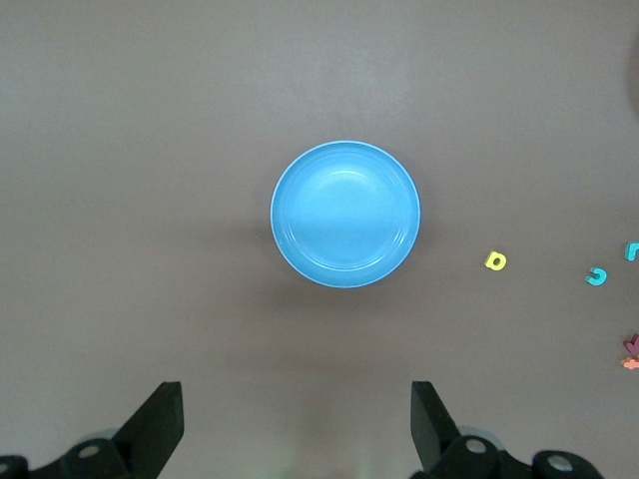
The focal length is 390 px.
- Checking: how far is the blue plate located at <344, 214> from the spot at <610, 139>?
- Approximately 35.8 centimeters.
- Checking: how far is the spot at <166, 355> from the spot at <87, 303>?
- Approximately 14.0 centimeters.
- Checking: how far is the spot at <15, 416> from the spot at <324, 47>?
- Approximately 74.4 centimeters.
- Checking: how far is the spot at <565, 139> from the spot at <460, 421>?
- Approximately 44.0 centimeters.
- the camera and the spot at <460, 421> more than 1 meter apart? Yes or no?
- No.
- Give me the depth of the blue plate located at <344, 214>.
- Approximately 52.9 centimeters.
